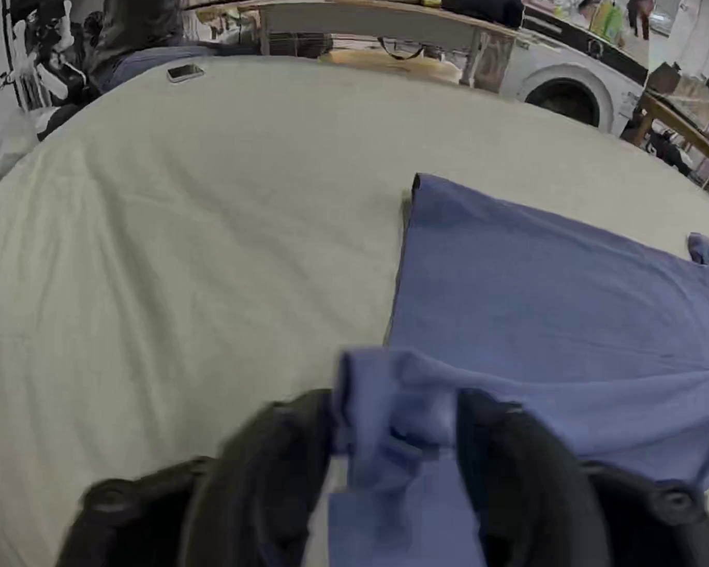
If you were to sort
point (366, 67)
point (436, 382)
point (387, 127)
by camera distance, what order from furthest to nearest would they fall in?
point (366, 67) > point (387, 127) > point (436, 382)

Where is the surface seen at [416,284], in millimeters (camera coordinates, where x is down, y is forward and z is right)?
(1, 199, 43)

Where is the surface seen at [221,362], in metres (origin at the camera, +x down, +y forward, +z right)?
(0.047, 0.160, -0.079)

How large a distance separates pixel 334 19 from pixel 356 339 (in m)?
1.02

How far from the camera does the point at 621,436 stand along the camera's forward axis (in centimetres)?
12.6

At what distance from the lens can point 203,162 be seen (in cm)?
27.5

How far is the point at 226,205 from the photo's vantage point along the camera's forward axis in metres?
0.24

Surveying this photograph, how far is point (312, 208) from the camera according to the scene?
0.24 m

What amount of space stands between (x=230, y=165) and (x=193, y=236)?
10.2 centimetres

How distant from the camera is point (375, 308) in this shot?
0.19m

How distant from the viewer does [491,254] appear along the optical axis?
0.22 meters

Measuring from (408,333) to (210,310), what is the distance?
0.13m

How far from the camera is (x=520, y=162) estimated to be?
0.33 m

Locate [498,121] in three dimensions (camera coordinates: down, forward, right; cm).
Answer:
(-29.1, 43.1, 25.2)

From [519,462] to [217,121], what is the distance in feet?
1.47

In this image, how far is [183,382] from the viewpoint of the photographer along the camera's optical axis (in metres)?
0.15

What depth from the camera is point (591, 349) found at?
0.17 metres

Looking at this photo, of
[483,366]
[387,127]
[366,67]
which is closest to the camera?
[483,366]

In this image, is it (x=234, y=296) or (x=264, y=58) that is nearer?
(x=234, y=296)

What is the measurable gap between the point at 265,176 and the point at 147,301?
157 millimetres

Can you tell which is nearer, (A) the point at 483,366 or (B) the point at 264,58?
(A) the point at 483,366

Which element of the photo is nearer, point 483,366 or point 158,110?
point 483,366

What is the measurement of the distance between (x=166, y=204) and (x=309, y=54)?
54.61 inches
